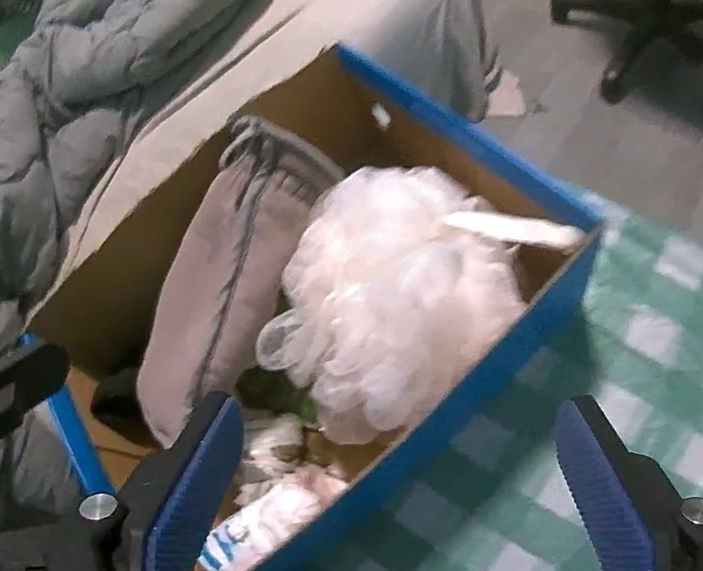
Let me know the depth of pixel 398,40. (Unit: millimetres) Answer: 937
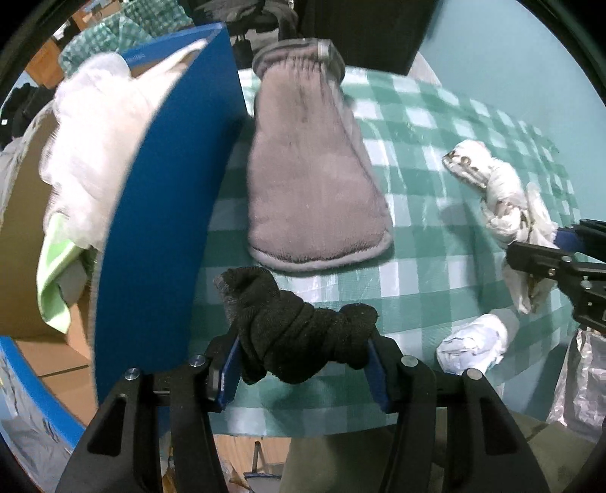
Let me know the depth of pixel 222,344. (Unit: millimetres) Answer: 88
